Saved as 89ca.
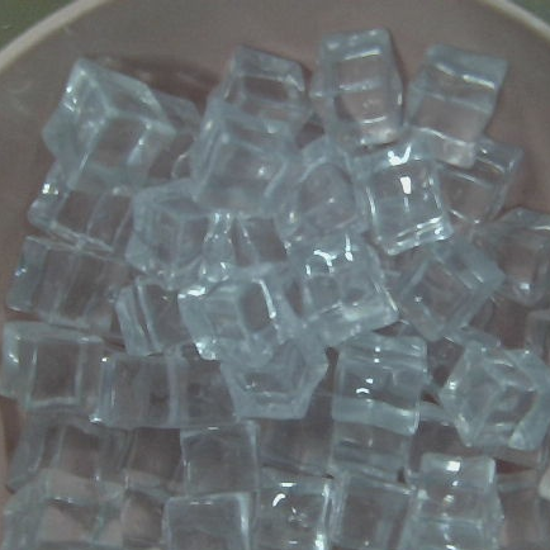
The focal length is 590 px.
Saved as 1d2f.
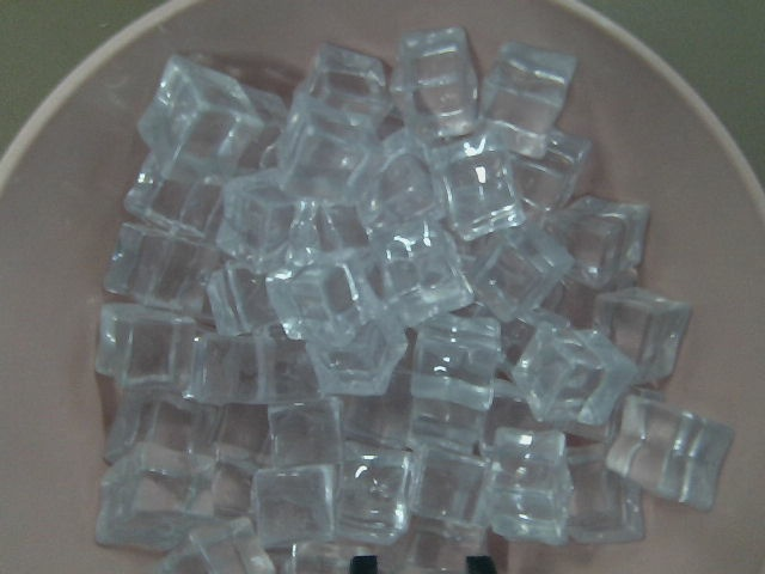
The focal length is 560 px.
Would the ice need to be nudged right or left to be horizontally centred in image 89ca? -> Left
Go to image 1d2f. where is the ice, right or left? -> Right
